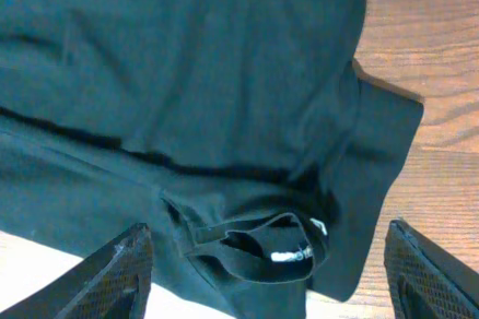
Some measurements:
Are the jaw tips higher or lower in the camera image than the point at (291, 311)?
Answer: The jaw tips are higher in the camera image.
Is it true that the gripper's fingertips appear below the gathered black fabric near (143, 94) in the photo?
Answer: Yes.
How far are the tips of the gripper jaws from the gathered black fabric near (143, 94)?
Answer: Straight-line range from the fingertips to the gathered black fabric: 28.1 centimeters.
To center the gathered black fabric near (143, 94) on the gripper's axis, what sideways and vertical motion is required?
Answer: To line the gripper up with the gathered black fabric near (143, 94) in its own frame, it should move 12.0 centimeters to the left and 4.8 centimeters down.
